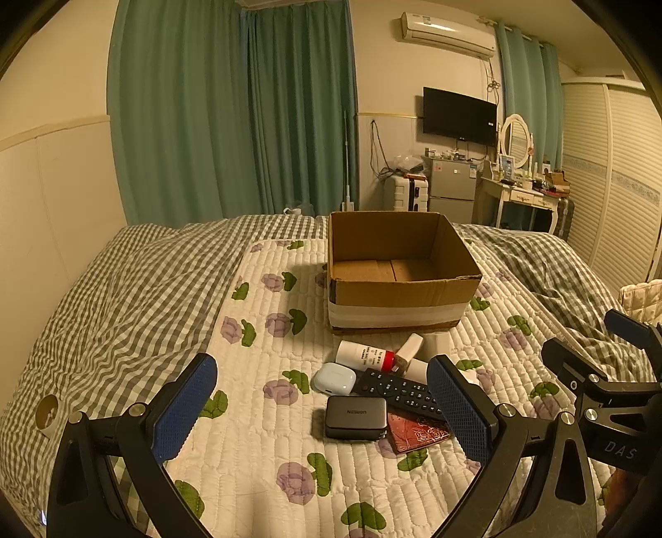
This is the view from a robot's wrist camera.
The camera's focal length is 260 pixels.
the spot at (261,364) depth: 31.7 centimeters.
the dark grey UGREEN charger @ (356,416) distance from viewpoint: 24.2 centimeters.
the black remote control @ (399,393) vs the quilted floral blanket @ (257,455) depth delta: 6.6 centimeters.
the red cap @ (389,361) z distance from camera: 31.4 centimeters.
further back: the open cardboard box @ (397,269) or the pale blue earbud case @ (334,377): The open cardboard box.
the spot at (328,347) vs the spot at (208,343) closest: The spot at (208,343).
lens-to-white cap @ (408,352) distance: 31.6 centimeters.
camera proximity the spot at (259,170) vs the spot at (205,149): The spot at (205,149).
